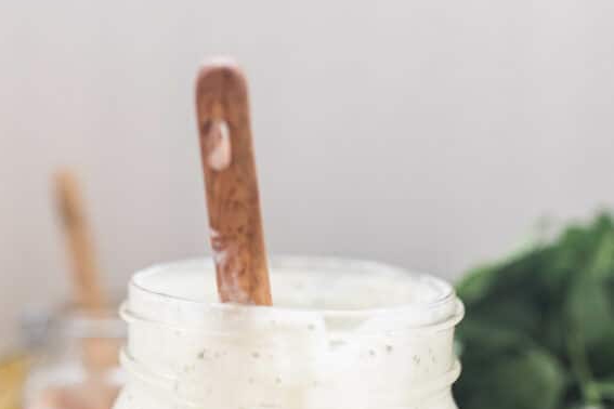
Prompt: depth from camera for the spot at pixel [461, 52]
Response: I'd estimate 71.3 centimetres.

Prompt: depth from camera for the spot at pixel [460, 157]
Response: I'd estimate 72.0 centimetres.

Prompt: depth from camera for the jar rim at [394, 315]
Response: I'd estimate 43.8 centimetres.

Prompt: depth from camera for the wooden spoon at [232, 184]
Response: I'd estimate 43.2 centimetres.

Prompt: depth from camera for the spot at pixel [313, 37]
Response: I'd estimate 71.9 centimetres.

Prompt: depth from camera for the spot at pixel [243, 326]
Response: I'd estimate 42.8 centimetres.

